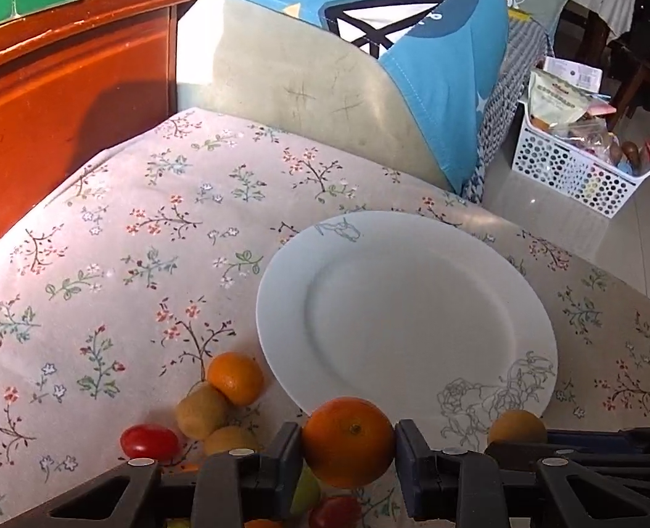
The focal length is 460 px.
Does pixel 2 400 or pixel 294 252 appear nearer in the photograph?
pixel 2 400

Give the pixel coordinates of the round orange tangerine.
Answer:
(347, 440)

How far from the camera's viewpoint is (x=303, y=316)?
284 millimetres

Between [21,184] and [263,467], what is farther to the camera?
[21,184]

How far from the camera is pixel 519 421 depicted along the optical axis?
0.603 feet

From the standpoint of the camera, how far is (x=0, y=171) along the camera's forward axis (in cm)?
29.5

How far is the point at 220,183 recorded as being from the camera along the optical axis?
384 mm

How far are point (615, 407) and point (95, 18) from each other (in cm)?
49.6

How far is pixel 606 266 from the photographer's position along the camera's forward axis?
0.993m

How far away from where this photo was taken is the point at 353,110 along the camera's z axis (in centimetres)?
41.4

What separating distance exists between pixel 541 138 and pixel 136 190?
108.1 centimetres

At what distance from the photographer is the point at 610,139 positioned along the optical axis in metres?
1.096

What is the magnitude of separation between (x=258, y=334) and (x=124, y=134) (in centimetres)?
28.6

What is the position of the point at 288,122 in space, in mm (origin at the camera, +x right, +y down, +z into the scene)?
(-37, -143, 449)

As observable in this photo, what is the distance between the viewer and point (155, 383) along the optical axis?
0.247 metres

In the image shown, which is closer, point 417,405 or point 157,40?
point 417,405

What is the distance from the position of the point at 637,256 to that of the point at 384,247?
3.480 feet

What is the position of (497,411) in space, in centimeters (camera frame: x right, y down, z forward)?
(10.1, 8.5, 24.7)
